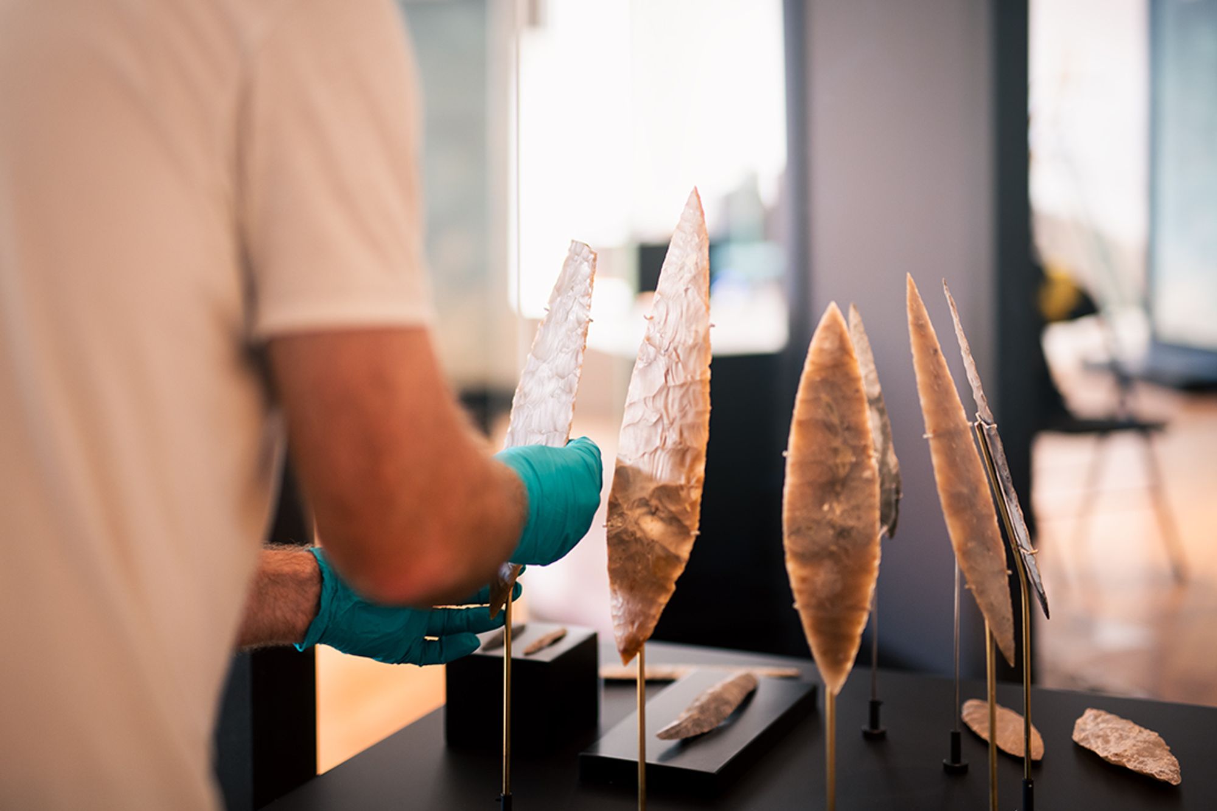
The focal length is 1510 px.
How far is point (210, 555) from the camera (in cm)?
90.4
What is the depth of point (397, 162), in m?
0.89
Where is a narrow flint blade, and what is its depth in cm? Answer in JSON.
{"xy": [549, 375], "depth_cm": 118.1}
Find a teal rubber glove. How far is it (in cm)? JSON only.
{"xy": [395, 625], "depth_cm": 126.9}
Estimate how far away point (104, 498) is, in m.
0.87
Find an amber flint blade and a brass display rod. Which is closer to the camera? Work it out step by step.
Amber flint blade: at (830, 501), depth ~ 105.1 cm
Brass display rod: at (956, 733), depth ~ 130.4 cm
Depths: 105.1 < 130.4
Closer: amber flint blade
